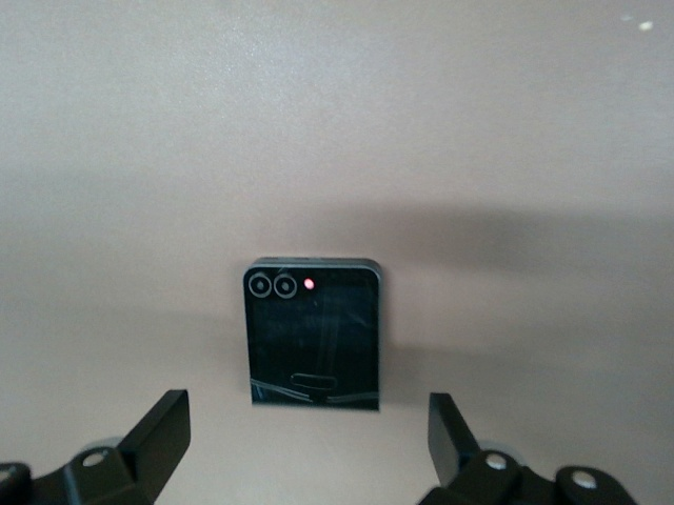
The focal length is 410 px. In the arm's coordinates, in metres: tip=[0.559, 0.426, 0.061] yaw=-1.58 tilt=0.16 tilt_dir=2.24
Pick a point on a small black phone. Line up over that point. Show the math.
Small black phone: pixel (312, 332)
Spot straight below the gripper: (330, 346)
Error right in the image ≈ -0.010 m
Error up in the image ≈ 0.007 m
Image right, in the arm's axes = (cos(yaw), sin(yaw)) = (cos(-1.58), sin(-1.58)) = (-0.009, -1.000)
Image up, in the arm's axes = (-sin(yaw), cos(yaw)) = (1.000, -0.009)
Move = error right · image right + error up · image up = -0.010 · (-0.009, -1.000) + 0.007 · (1.000, -0.009) = (0.007, 0.010) m
New position = tip + move = (0.559, 0.426) + (0.007, 0.010) = (0.566, 0.436) m
Distance to move = √(0.007² + 0.010²) = 0.012 m
Lined up before the move (within 0.02 m)? 0.012 < 0.02, so yes
